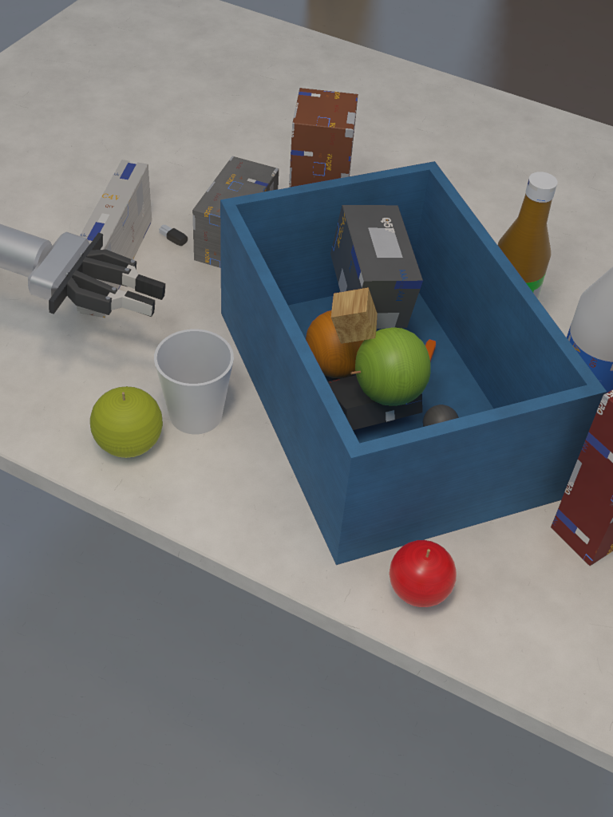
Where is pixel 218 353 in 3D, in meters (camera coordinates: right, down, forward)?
(-0.095, -0.060, 1.124)

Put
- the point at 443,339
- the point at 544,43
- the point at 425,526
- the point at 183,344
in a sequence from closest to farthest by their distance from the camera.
the point at 425,526, the point at 183,344, the point at 443,339, the point at 544,43

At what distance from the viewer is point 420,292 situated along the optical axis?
4.285 feet

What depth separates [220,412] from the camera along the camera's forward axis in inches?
44.69

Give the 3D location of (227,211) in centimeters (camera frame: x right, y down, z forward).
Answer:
(-8.5, -21.2, 112.8)

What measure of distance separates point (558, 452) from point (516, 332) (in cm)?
14.1

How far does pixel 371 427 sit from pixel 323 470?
0.169 m

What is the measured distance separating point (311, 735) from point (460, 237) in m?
0.808

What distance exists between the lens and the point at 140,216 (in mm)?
1321

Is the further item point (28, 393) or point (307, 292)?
point (307, 292)

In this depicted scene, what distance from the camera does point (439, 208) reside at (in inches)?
47.24

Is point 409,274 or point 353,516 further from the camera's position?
point 409,274

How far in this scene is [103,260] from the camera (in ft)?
3.686

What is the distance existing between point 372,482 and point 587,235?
2.081 ft

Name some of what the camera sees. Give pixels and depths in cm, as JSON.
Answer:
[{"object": "box", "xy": [377, 261], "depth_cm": 111.5}, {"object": "cup", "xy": [194, 367], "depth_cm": 114.8}]

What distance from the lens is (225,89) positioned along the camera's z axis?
5.239 feet

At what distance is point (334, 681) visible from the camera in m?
1.627

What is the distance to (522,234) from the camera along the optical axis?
113.1 centimetres
